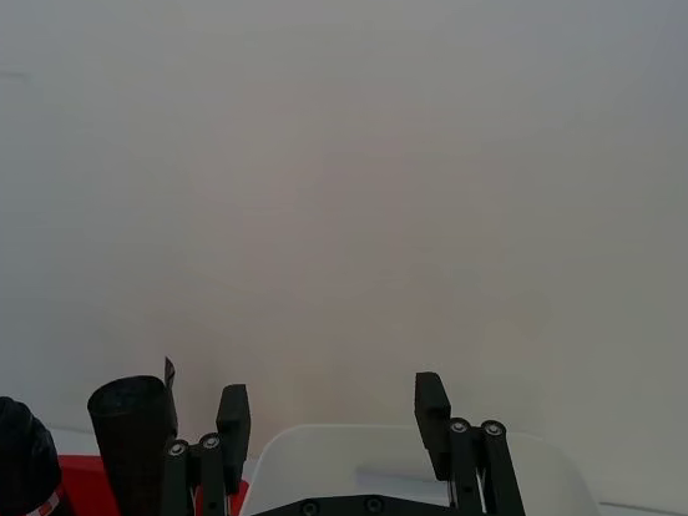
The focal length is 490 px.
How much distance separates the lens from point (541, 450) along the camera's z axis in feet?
1.039

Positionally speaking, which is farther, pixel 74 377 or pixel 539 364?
pixel 74 377

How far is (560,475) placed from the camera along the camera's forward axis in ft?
1.013

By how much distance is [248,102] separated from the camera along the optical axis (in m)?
0.325

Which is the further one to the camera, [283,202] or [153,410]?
[283,202]

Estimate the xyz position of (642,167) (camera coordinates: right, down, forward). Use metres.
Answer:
(0.179, -0.054, 0.300)

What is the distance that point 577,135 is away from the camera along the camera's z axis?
11.73 inches

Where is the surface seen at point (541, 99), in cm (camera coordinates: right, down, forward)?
(11.7, -9.5, 29.3)

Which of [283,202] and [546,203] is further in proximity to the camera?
[283,202]

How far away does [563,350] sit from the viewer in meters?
0.362

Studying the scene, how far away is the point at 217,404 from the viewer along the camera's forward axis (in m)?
0.443

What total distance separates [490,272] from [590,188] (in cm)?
8.2

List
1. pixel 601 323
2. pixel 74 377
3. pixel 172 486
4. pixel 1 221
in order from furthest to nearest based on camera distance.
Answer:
pixel 74 377 → pixel 1 221 → pixel 601 323 → pixel 172 486

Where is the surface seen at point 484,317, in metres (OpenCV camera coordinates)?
(0.101, 0.043, 0.361)

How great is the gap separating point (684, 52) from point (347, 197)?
20.8 cm

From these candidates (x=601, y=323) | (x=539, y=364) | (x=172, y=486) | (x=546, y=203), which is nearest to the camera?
(x=172, y=486)

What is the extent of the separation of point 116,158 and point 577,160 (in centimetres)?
32.0

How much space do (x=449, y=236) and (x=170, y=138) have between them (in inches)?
8.26

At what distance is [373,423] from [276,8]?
32.6 centimetres

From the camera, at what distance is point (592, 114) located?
0.957ft

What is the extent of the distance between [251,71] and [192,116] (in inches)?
2.15

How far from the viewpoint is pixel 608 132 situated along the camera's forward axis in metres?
0.294

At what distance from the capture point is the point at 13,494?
0.954ft
